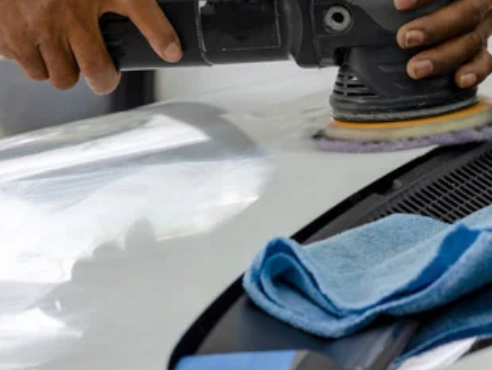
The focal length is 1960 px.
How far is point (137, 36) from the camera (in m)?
1.546
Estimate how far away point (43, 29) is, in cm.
156.2
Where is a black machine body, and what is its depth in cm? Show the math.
Location: (298, 33)
Opposite edges: (107, 14), (473, 90)
Span in pixels = √((473 - 107)² + (90 - 14)²) = 374 px
Actual span ≈ 28.9 cm
Depth = focal length · actual span / span in pixels = 1960 · 28.9 / 374 = 151.5 cm
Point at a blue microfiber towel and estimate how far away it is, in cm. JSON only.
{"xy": [453, 259], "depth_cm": 118.0}
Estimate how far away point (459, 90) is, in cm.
154.1
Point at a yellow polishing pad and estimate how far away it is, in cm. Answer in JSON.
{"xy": [416, 126], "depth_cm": 151.2}
